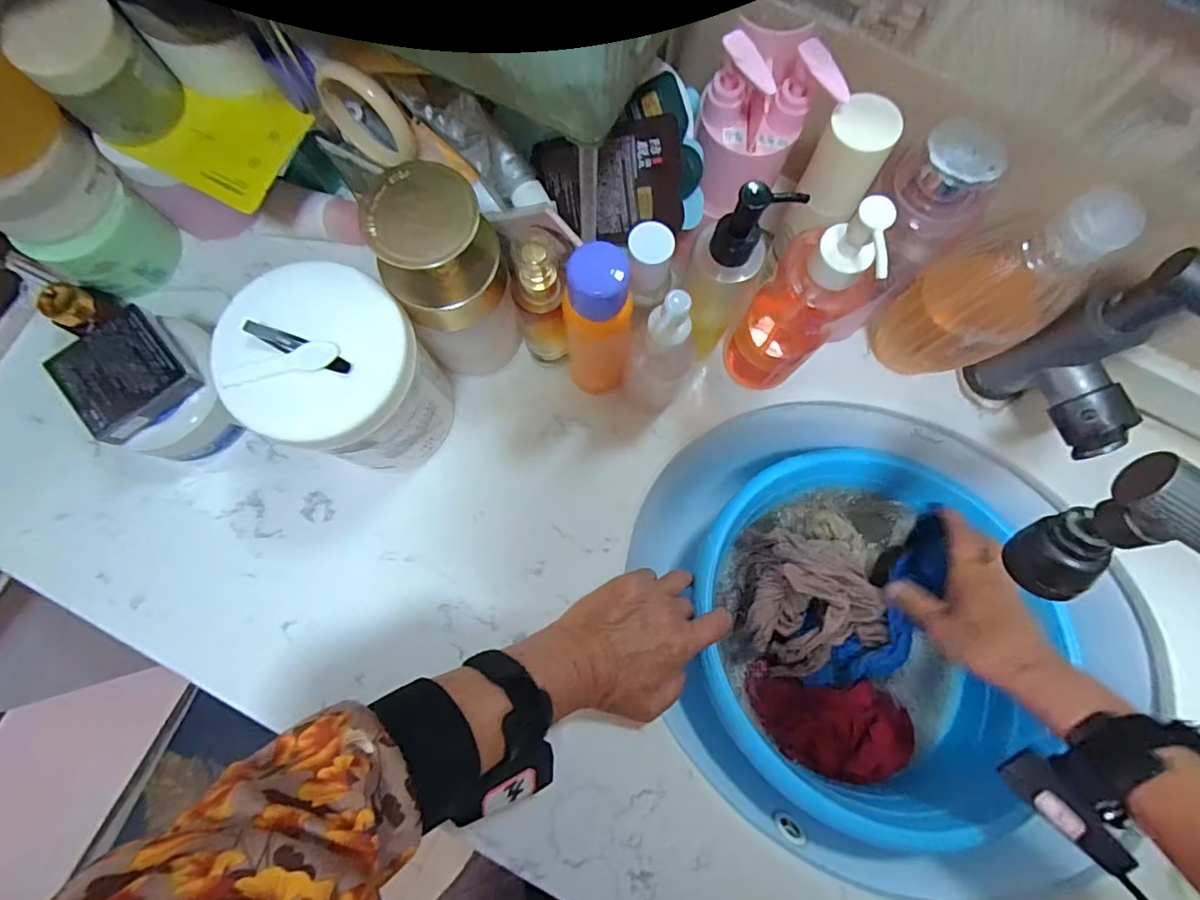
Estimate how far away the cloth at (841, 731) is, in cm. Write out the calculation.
Endpoints: (750, 705), (914, 736)
Real size ~ 15.1 cm
Size in pixels = sqrt((914 - 750)**2 + (736 - 705)**2) = 167 px
Focal length ~ 540 px
Depth = focal length * real size / size in pixels = 540 * 15.1 / 167 = 48.8 cm
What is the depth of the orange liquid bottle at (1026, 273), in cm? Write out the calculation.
Endpoints: (872, 353), (1146, 216)
Real size ~ 20.6 cm
Size in pixels = sqrt((1146 - 872)**2 + (353 - 216)**2) = 306 px
Depth = focal length * real size / size in pixels = 540 * 20.6 / 306 = 36.4 cm
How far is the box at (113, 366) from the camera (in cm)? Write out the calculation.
Endpoints: (73, 410), (174, 338)
Real size ~ 8.6 cm
Size in pixels = sqrt((174 - 73)**2 + (410 - 338)**2) = 124 px
Depth = focal length * real size / size in pixels = 540 * 8.6 / 124 = 37.5 cm
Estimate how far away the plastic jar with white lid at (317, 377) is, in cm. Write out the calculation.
Endpoints: (212, 380), (449, 380)
Real size ~ 16.2 cm
Size in pixels = 449 - 212 = 237 px
Depth = focal length * real size / size in pixels = 540 * 16.2 / 237 = 36.9 cm
